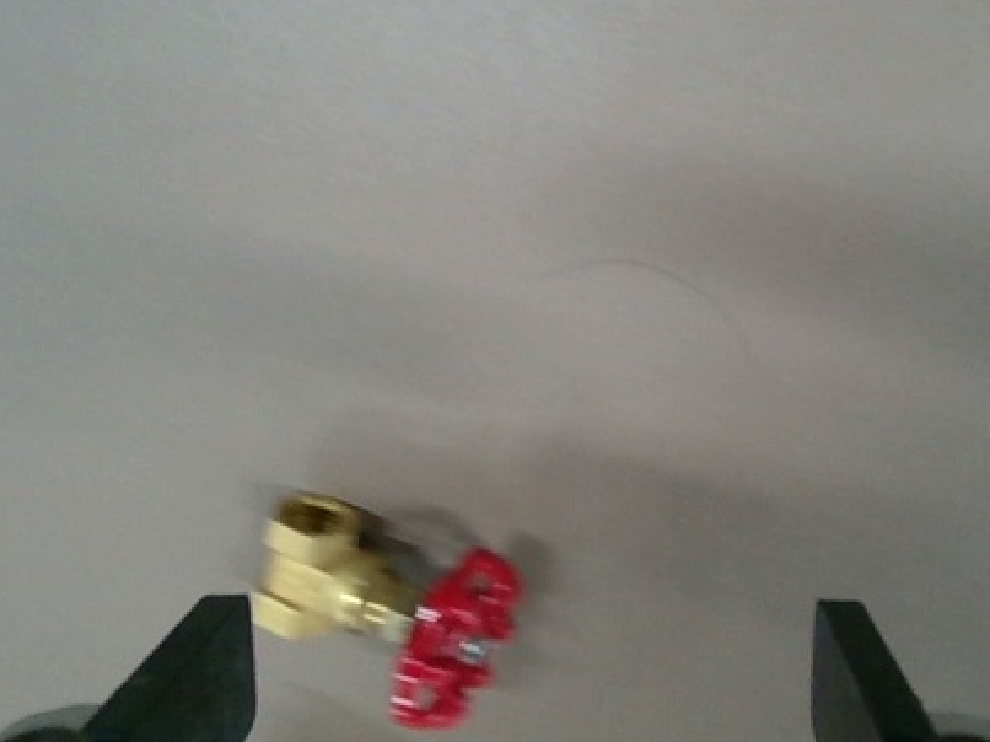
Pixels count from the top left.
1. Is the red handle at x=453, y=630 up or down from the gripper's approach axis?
Down.
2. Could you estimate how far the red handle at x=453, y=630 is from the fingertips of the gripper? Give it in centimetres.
About 8.9 centimetres.
